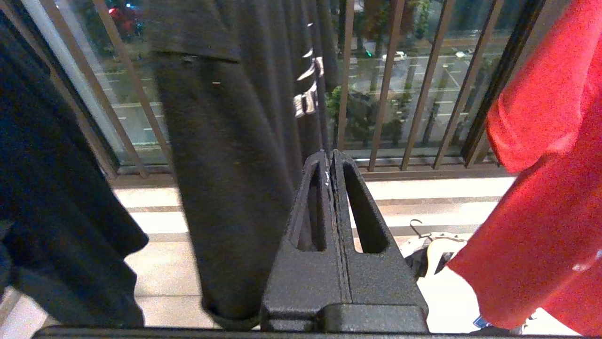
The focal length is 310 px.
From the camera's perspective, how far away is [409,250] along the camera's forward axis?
0.986 metres

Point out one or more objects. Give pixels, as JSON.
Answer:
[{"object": "laundry basket", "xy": [419, 252]}]

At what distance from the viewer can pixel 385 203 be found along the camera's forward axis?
121.3 centimetres
